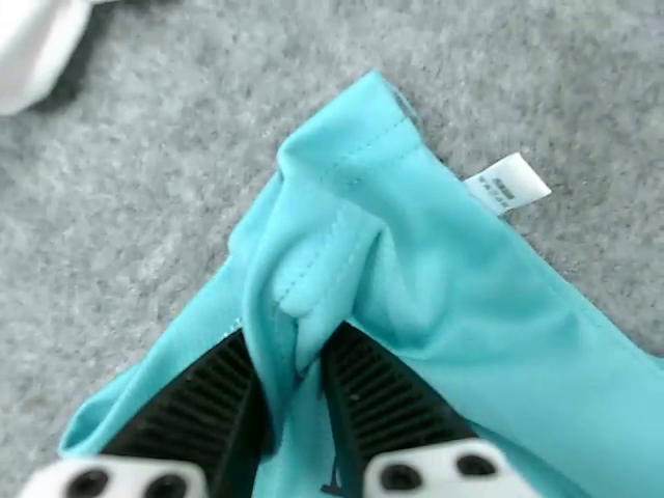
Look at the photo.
### Depth estimate for the little white care tag at pixel (507, 184), please. Report lengths in cm. Tell me briefly.
Maybe 12.3 cm.

### Along the viewing direction, how far away is point (50, 247), in cm? Tell me briefly.
The camera is 12.2 cm from point (50, 247).

### Please tell me the depth of point (416, 205) as seen from the camera. Report lengths in cm. Tell me briefly.
11.8 cm from the camera.

### Can you tell me whether point (234, 360) or point (97, 467) is closer to the camera? Tell me briefly.
It looks like point (97, 467) is nearer.

### How far back from the lens is point (463, 319), in cm? Tell me briefly.
It's 12.5 cm away.

### Looking at this photo, what's the depth of point (292, 223), in cm? Tell me briefly.
Looks like 11.5 cm.

### How far from the camera would you say point (306, 229) is, in cm? Tell me briefly.
It's roughly 11.5 cm from the lens.

### What's the length of the vector from point (234, 360) to the little white care tag at pixel (507, 184), in cm? Tell me briefly.
8.1 cm or so.

